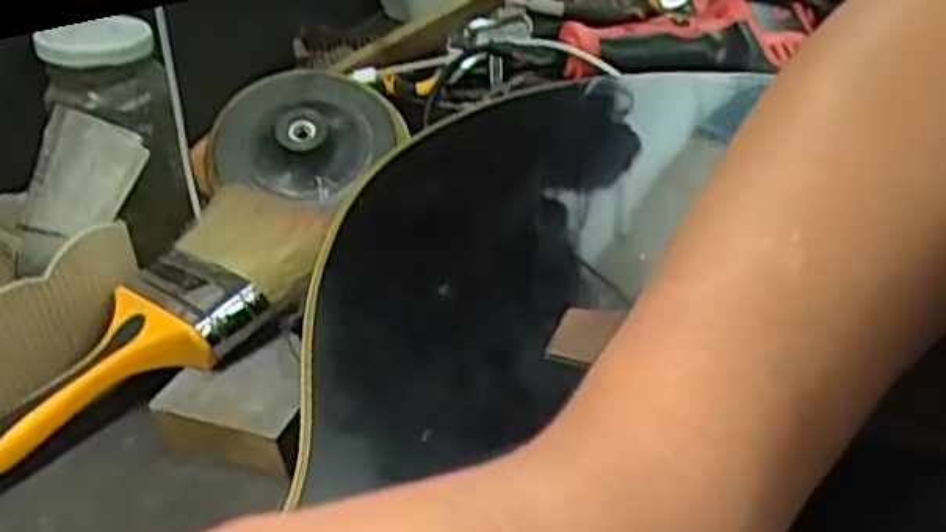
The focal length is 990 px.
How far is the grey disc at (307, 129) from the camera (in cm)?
60.6
